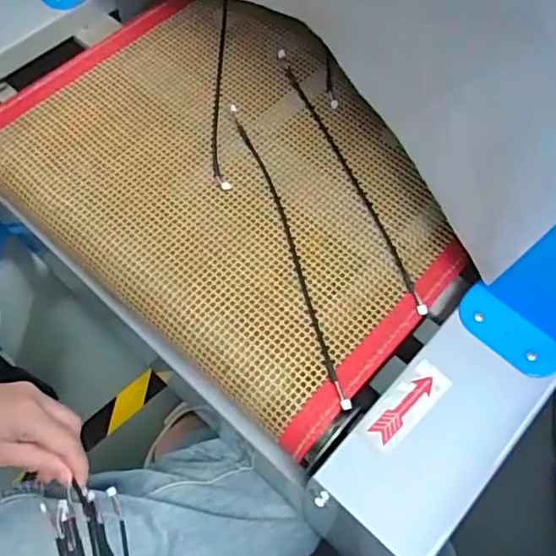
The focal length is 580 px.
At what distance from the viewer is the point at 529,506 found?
0.97m

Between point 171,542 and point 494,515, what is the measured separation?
0.74 metres

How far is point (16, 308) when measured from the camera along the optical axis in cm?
105.7

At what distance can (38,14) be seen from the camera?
555 millimetres

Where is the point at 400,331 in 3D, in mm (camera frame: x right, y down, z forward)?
(90, 39, 428)

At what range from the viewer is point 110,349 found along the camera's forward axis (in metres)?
1.01

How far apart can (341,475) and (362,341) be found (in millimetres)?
97

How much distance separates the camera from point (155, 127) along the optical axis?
1.690ft

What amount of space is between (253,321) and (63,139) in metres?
0.23

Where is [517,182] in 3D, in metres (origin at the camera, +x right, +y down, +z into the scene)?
(0.148, -0.059, 0.359)

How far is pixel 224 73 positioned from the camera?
544 millimetres

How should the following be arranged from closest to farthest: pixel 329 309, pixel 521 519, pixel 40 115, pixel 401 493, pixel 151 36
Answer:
pixel 401 493, pixel 329 309, pixel 40 115, pixel 151 36, pixel 521 519

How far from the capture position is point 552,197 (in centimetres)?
33.2

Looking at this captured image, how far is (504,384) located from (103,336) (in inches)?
30.20

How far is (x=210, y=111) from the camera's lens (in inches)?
20.78

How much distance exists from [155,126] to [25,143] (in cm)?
10.9

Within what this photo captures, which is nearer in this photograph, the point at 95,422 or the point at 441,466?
the point at 441,466

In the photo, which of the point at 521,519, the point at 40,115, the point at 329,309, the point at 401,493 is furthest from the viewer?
the point at 521,519

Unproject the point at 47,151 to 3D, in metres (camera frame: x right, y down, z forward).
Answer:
(-0.196, -0.108, 0.496)

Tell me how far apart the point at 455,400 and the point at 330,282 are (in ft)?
0.41

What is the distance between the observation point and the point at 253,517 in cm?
50.4

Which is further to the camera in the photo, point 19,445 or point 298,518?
point 298,518

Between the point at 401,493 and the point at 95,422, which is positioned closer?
the point at 401,493
